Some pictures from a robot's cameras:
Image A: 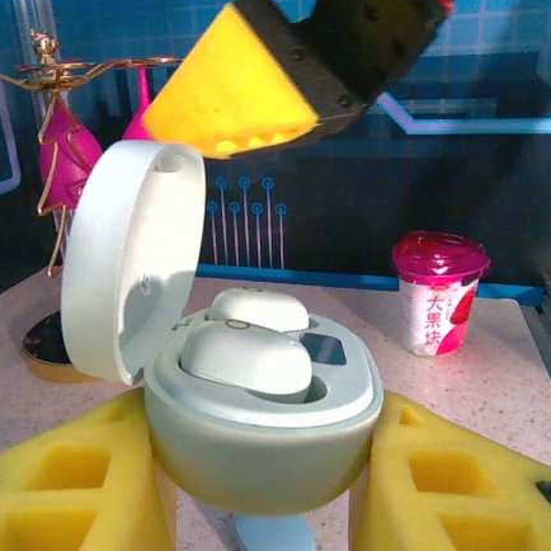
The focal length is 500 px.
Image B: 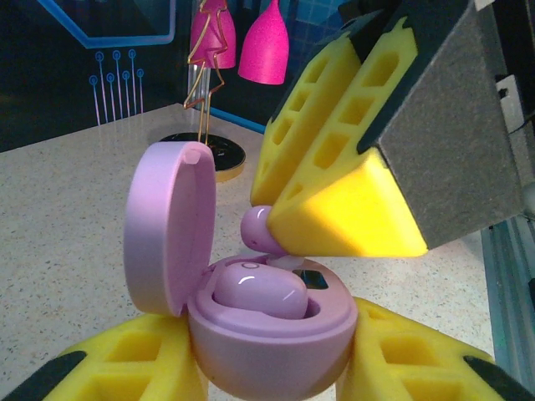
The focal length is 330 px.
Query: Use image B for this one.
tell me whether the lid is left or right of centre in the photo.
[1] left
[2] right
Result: 1
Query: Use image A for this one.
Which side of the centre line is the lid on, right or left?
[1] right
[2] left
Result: 1
